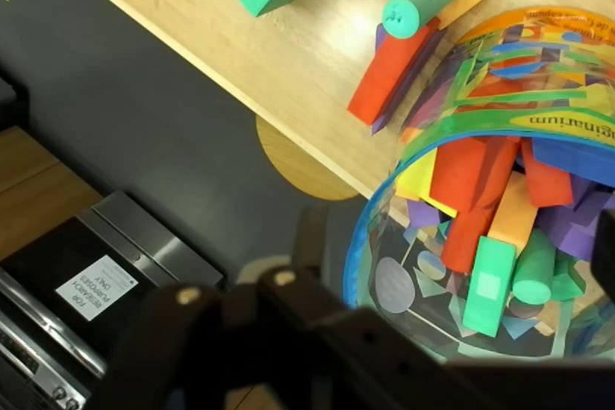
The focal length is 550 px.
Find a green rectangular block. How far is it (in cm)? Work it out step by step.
Location: (493, 264)
Edges: (470, 282), (508, 290)
Span in pixels = √((508 - 470)² + (290 - 282)²) = 39 px
Physical span ≈ 3.9 cm
Depth = focal length · physical span / span in pixels = 550 · 3.9 / 39 = 55.0 cm
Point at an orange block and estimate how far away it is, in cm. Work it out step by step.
Location: (397, 51)
Edges: (375, 53), (405, 73)
Span in pixels = √((405 - 375)² + (73 - 53)²) = 36 px
Physical span ≈ 4.0 cm
Depth = focal length · physical span / span in pixels = 550 · 4.0 / 36 = 61.1 cm
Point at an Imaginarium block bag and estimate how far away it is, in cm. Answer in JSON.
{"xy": [527, 61], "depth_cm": 45.3}
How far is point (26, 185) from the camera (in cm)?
258.6
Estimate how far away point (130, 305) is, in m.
2.437
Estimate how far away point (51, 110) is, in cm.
277.0
